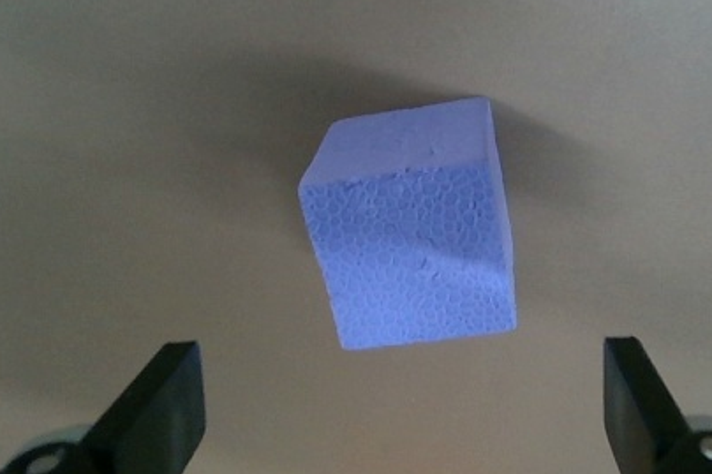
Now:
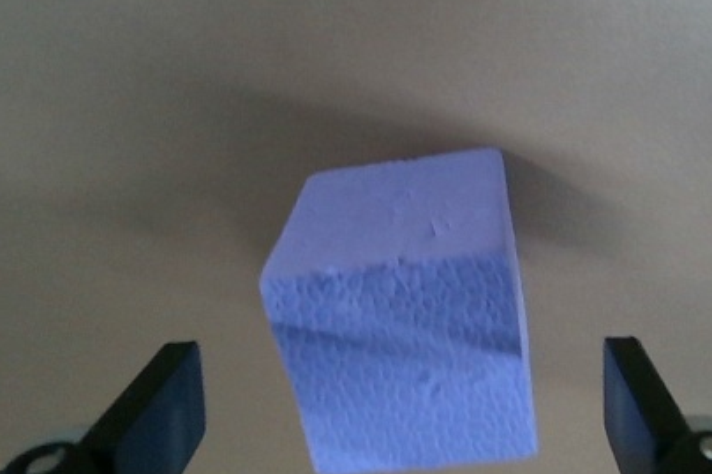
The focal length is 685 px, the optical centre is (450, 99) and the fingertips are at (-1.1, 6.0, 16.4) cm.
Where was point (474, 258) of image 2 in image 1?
[464, 166]
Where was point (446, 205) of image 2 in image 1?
[443, 134]
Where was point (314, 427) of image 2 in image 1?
[340, 306]
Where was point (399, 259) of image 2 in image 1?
[405, 169]
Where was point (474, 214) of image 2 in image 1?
[464, 139]
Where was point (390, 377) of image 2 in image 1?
[398, 264]
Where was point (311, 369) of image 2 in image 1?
[337, 258]
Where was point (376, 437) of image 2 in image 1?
[388, 315]
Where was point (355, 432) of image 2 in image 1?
[372, 311]
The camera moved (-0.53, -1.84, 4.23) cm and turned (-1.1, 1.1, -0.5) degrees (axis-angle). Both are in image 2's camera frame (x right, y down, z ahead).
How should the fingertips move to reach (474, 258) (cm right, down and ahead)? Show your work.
Same point in image 1: (464, 166)
Lens distortion: small
Without the rotation = (464, 166) rotated by (1.1, -1.1, 0.5) degrees = (450, 153)
Disparity in y = 153 − 258 = -105 px
Pixels from centre = 153 − 99 = 54 px
Depth = (focal length × move down − pixels from centre × move ahead) / disparity = (685 × (-1.84) − 54 × 4.23) / (-105) = (-1260.4 − 228.42) / (-105) = -1488.82 / (-105) = 14.2 cm
Right of the camera = (x − centre x) × depth / focal length = (474 − 450) × 14.2 / 685 = 0.5 cm
Down from the camera = (y − centre y) × depth / focal length = (258 − 99) × 14.2 / 685 = 3.3 cm
From the fingertips = (right, down, depth) − fingertips = (0.5, 3.3, 14.2) − (-1.1, 6.0, 16.4) = (1.6, -2.7, -2.2) cm
Between the fingers? no
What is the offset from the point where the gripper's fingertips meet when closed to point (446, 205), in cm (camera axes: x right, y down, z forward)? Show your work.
Same point in image 1: (443, 134)
Lens distortion: small
Without the rotation = (443, 134) rotated by (1.1, -1.1, 0.5) degrees = (430, 121)
Disparity in y = 121 − 205 = -84 px
Pixels from centre = 121 − 99 = 22 px
Depth = (focal length × move down − pixels from centre × move ahead) / disparity = (685 × (-1.84) − 22 × 4.23) / (-84) = (-1260.4 − 93.06) / (-84) = -1353.46 / (-84) = 16.1 cm
Right of the camera = (x − centre x) × depth / focal length = (446 − 450) × 16.1 / 685 = -0.1 cm
Down from the camera = (y − centre y) × depth / focal length = (205 − 99) × 16.1 / 685 = 2.5 cm
From the fingertips = (right, down, depth) − fingertips = (-0.1, 2.5, 16.1) − (-1.1, 6.0, 16.4) = (1.0, -3.5, -0.3) cm
Between the fingers? no
